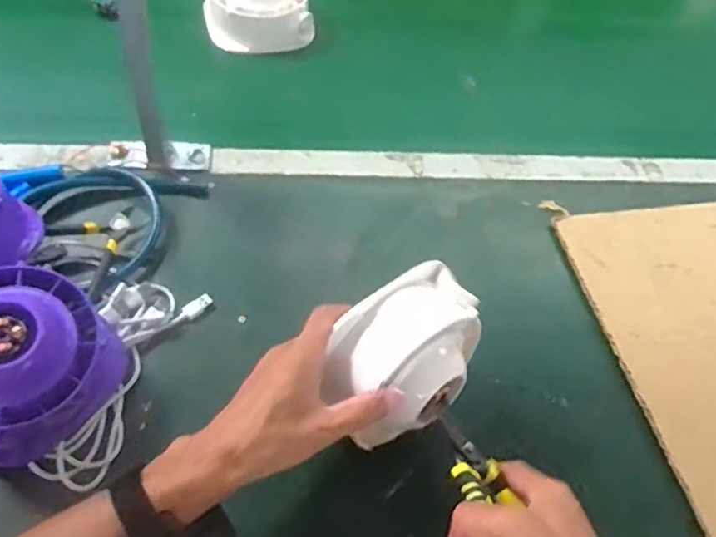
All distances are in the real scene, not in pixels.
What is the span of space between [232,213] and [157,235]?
0.08 meters

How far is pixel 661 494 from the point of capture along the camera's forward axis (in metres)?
0.53

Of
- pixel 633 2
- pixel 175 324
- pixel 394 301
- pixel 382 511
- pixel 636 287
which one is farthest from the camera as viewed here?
pixel 633 2

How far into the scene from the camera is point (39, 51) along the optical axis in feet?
2.43

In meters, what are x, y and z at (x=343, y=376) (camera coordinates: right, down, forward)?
(-0.010, 0.075, 0.450)

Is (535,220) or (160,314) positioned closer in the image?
(160,314)

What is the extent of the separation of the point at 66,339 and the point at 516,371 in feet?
1.23

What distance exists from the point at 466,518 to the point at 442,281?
6.46 inches

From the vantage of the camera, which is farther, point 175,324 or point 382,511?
point 175,324

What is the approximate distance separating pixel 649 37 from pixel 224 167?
2.164 feet

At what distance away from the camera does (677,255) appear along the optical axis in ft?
2.20

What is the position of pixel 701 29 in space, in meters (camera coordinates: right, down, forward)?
(0.499, -0.348, 0.969)

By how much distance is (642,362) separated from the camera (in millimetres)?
597

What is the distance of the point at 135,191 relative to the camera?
641 millimetres

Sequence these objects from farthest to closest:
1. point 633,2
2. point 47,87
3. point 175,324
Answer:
point 633,2, point 47,87, point 175,324

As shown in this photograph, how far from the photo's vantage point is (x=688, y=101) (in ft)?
3.07

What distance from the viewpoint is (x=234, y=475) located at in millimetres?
403

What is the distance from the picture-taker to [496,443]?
0.55m

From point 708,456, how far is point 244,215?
464 mm

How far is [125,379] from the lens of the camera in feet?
1.72

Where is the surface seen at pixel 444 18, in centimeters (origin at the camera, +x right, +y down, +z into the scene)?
(11.4, -33.2, 87.1)

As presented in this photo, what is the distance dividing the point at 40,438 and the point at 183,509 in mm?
146

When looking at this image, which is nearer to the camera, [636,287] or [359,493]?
[359,493]
